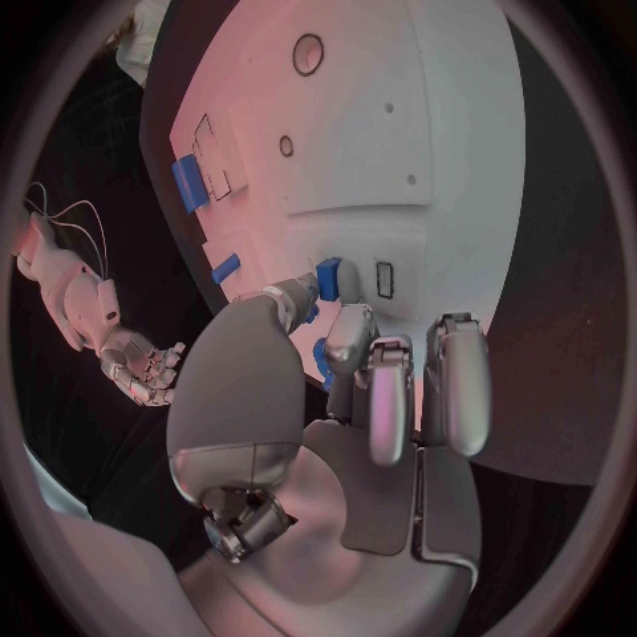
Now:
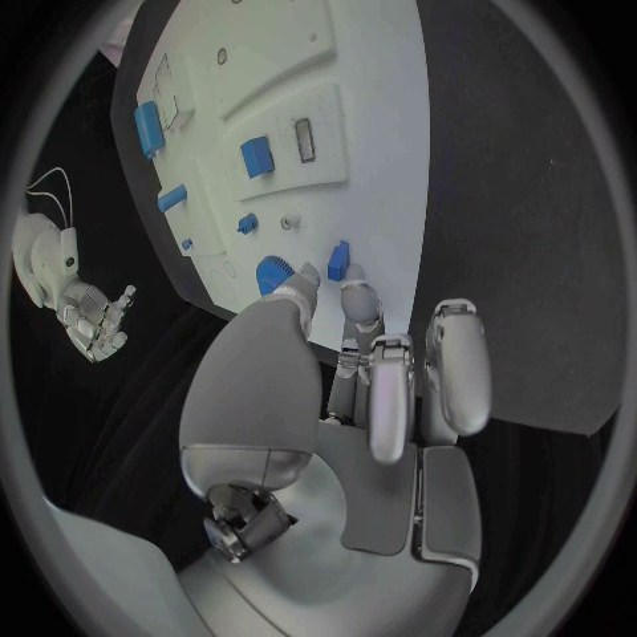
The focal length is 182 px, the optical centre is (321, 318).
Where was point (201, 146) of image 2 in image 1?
[257, 225]
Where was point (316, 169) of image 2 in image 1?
[392, 305]
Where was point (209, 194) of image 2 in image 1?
[264, 269]
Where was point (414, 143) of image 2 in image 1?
[482, 308]
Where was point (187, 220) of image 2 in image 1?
[238, 282]
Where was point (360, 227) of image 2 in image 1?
[420, 349]
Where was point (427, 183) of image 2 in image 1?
[484, 335]
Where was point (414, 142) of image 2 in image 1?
[483, 307]
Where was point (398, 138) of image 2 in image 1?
[470, 301]
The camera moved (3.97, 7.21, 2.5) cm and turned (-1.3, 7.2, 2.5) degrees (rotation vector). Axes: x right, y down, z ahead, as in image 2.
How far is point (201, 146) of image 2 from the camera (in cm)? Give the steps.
Same point in image 1: (257, 225)
Lens distortion: too large to triangulate
Estimated depth ≈ 13.7 cm
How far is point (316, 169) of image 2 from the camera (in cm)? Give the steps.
Same point in image 1: (392, 305)
Lens distortion: too large to triangulate
Estimated depth ≈ 11.2 cm
